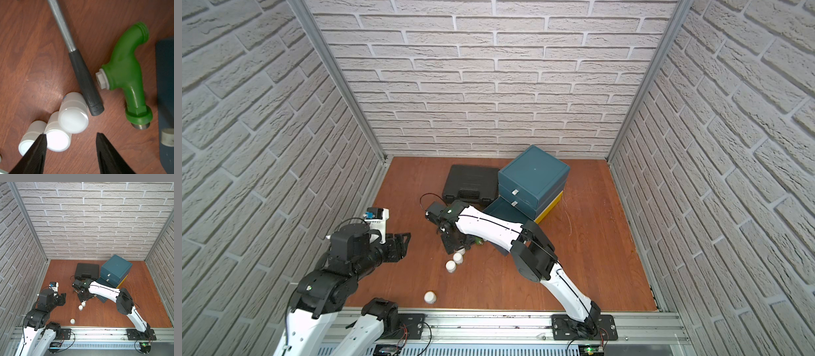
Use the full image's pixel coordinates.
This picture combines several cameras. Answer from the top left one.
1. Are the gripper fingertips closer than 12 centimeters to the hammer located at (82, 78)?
Yes.
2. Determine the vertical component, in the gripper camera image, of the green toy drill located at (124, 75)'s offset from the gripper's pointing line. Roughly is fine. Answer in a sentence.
Move 5 centimeters up.
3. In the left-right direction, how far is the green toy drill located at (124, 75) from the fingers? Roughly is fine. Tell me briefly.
About 5 centimeters right, I think.
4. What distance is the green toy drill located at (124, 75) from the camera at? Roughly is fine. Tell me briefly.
10 centimeters or so.
